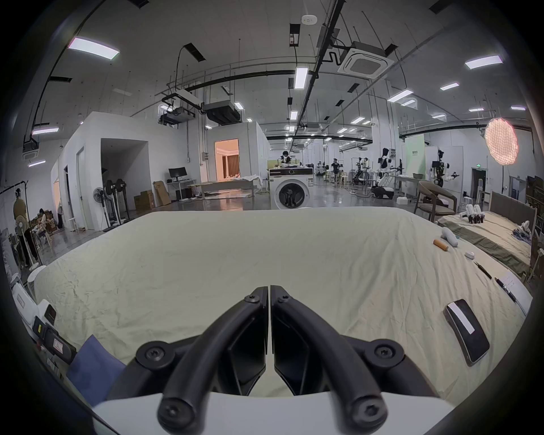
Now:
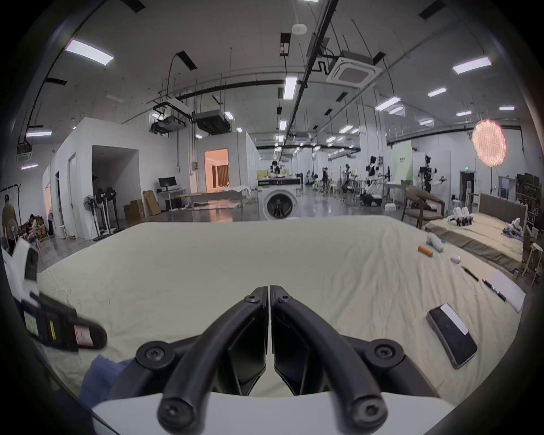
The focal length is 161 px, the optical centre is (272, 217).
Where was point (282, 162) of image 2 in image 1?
[292, 153]
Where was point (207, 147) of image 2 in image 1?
[217, 137]
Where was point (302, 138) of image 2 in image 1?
[313, 128]
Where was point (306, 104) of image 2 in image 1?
[317, 94]
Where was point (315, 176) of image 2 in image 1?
[326, 167]
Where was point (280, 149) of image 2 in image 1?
[290, 139]
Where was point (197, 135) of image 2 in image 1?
[207, 126]
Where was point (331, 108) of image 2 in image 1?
[343, 99]
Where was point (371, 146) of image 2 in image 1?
[383, 138]
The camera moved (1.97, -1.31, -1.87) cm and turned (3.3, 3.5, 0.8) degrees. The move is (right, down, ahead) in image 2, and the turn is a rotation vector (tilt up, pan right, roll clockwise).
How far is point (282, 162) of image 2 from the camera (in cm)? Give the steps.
In image 1: (292, 153)
Lens distortion: small
With the camera's turn undone = (292, 153) rotated by (-3.3, -3.5, -0.8) degrees = (281, 164)
Parallax in y = 164 - 162 = 2 px, too small to triangulate
Estimated depth ~ 766.8 cm
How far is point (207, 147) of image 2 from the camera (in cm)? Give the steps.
In image 1: (217, 137)
Lens distortion: too large to triangulate
Estimated depth ~ 648.2 cm
